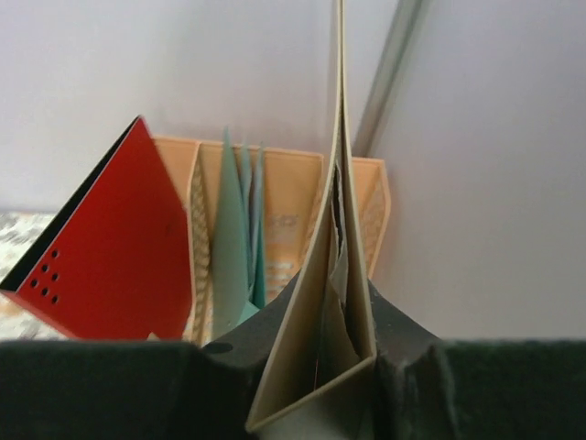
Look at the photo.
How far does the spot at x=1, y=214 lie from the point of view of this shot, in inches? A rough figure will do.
29 in
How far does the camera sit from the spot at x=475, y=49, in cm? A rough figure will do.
34 cm
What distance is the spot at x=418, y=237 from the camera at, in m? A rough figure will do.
0.43 m
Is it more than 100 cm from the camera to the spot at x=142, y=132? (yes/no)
no
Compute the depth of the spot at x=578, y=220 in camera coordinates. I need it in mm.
218 mm
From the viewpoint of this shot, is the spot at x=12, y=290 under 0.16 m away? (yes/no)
no
